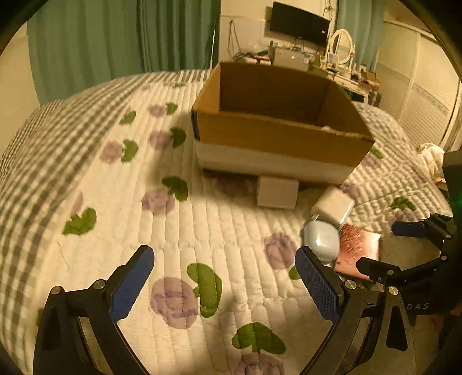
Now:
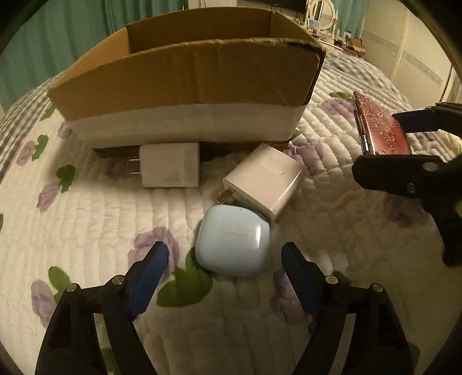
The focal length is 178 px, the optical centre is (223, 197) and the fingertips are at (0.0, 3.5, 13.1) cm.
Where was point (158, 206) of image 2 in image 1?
[271, 220]
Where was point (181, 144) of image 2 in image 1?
[287, 181]
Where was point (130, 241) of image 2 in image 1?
[260, 242]
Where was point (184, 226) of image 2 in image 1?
[292, 233]
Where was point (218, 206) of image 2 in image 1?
[313, 222]
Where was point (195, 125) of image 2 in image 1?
[292, 168]
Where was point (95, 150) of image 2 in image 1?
[204, 169]
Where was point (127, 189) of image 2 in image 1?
[245, 206]
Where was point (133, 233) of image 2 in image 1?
[261, 237]
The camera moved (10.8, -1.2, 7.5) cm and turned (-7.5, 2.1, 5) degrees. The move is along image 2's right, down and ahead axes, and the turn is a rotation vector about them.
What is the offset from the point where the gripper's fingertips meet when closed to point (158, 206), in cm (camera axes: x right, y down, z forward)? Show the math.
Same point in image 1: (271, 220)
Lens distortion: small
Corrected for the turn = (271, 220) rotated by (7.5, -2.1, -5) degrees = (265, 193)
Shift in x = 265 - 158 = 107 px
Pixels from centre = 265 - 223 = 42 px
Depth = (focal length × move right - pixels from centre × move ahead) / shift = (178 × 10.8 - 42 × 7.5) / 107 = (1922.4 - 315) / 107 = 1607.4 / 107 = 15.0 cm
Right of the camera ≈ -5.8 cm
Down from the camera ≈ 0.8 cm
From the fingertips = (right, down, depth) - fingertips = (-5.8, 0.8, 15.0) - (0.0, 3.5, 13.1) = (-5.8, -2.7, 1.9) cm
Between the fingers? no
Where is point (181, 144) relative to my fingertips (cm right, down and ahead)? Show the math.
Same point in image 1: (287, 181)
Lens distortion: too large to triangulate
Depth by eye ≈ 13.9 cm
Right of the camera ≈ -3.5 cm
Down from the camera ≈ -4.3 cm
From the fingertips = (right, down, depth) - fingertips = (-3.5, -4.3, 13.9) - (0.0, 3.5, 13.1) = (-3.5, -7.8, 0.8) cm
Between the fingers? no
